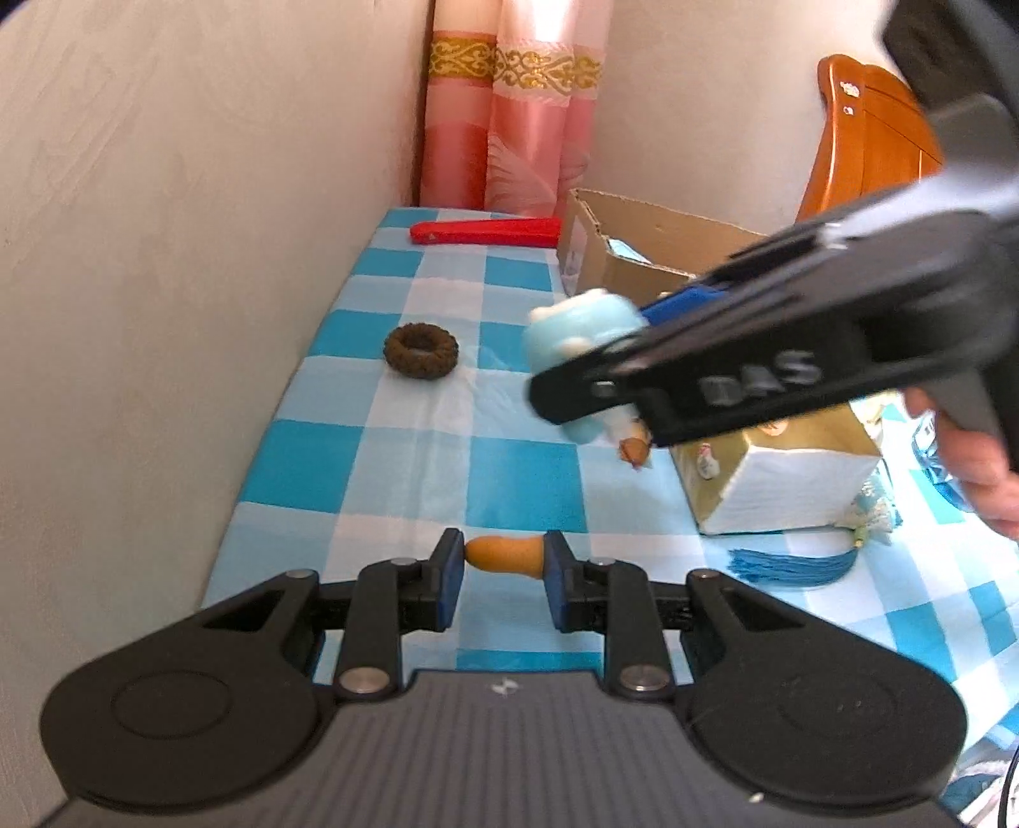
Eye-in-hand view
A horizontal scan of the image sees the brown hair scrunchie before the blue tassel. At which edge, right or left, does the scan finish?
right
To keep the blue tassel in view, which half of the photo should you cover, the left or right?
left
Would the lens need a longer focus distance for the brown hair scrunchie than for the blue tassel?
yes
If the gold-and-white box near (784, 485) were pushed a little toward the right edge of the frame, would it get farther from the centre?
yes
